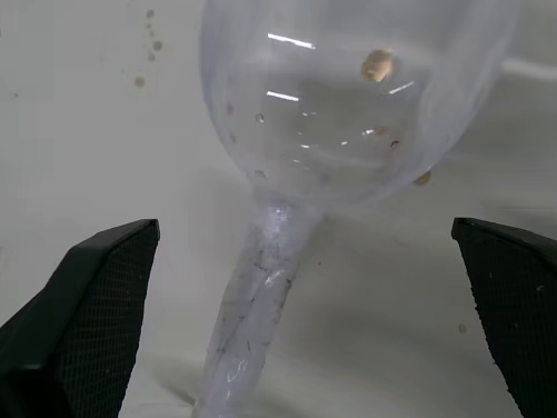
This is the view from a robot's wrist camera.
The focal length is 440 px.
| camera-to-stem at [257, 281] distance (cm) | 12 |
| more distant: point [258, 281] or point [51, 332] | point [258, 281] |
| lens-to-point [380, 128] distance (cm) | 13 |
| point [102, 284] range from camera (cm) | 7 |
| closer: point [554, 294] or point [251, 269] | point [554, 294] |
